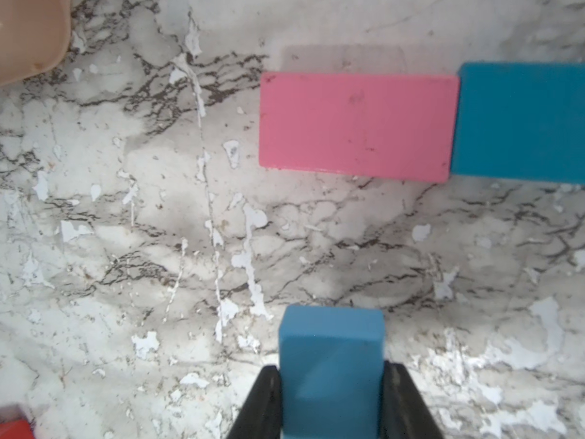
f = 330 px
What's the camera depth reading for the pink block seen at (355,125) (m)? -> 0.096 m
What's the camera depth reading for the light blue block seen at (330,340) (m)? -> 0.089 m
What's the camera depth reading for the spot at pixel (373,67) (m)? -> 0.105 m
